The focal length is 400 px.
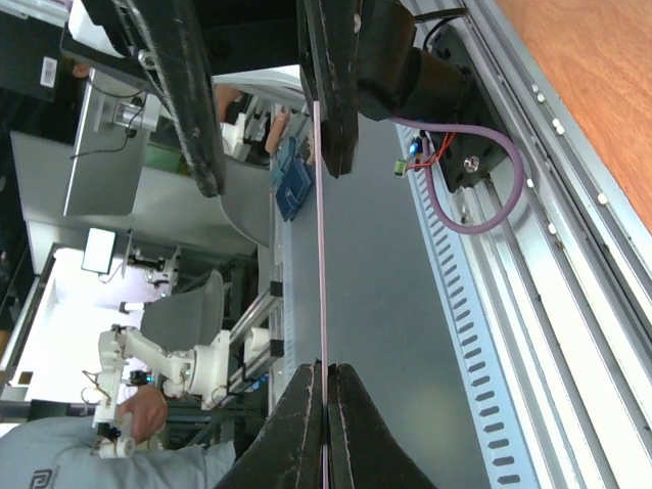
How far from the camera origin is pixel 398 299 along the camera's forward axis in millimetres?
434

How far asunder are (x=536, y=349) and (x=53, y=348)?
393.3cm

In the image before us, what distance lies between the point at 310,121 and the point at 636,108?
0.59m

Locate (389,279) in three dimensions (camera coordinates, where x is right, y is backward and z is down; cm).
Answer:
(7.2, -45.3, 4.0)

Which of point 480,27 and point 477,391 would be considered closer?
point 477,391

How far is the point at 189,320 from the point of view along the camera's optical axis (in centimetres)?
170.4

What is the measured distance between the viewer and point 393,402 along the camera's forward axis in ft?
1.33

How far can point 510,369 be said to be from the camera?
0.29 m

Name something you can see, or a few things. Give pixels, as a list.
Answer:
- card [321, 204]

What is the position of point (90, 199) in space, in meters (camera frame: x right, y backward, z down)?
(-0.503, -0.847, -0.095)

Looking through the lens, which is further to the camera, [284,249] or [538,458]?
[284,249]

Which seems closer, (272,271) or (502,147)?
(502,147)

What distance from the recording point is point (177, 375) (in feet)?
2.97

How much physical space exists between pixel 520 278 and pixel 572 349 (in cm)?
6.2

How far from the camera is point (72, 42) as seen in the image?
1.227 ft

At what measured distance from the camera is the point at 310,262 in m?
0.67

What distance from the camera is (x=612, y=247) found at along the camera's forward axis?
251 millimetres

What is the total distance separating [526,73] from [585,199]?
0.13 meters
